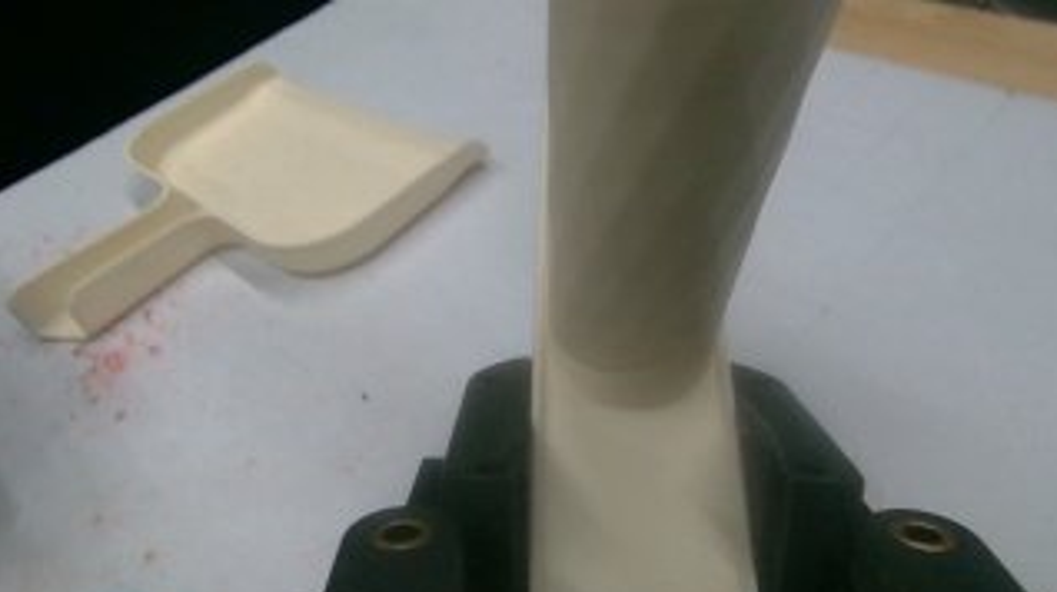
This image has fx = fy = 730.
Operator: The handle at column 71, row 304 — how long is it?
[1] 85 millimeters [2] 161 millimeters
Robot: [1]
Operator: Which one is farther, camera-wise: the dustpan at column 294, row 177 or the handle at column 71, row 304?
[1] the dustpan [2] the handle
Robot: [1]
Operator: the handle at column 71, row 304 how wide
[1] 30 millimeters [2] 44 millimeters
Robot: [1]
